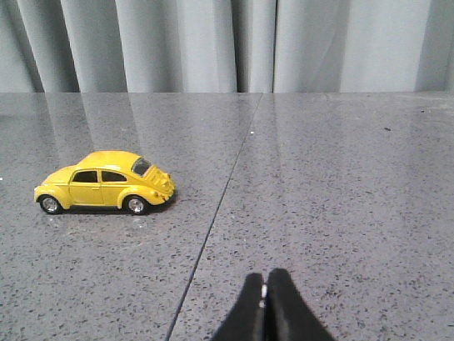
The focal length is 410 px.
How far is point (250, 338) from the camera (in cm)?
7.9
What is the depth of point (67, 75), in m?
0.715
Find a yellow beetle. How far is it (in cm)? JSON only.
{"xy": [110, 178], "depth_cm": 31.5}
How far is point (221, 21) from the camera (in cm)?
63.1
